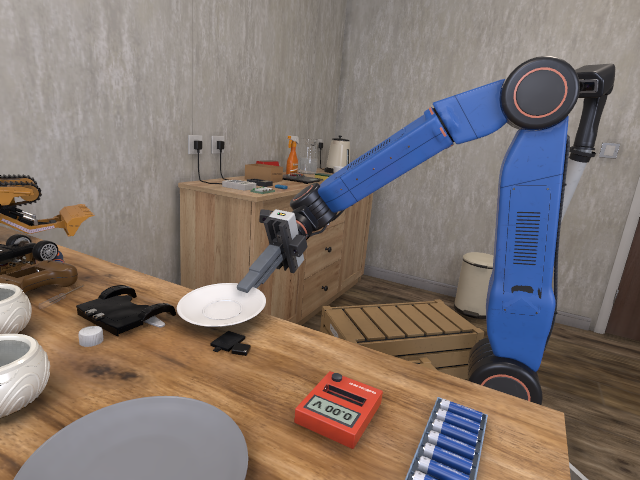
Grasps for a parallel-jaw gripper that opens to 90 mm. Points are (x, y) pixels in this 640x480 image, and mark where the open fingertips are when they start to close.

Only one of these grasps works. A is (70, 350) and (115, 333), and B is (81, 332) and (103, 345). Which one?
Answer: B

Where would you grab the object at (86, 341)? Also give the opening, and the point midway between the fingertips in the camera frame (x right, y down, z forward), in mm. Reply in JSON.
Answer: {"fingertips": [[70, 335], [99, 350]], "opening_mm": 69, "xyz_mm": [-343, 149, 589]}

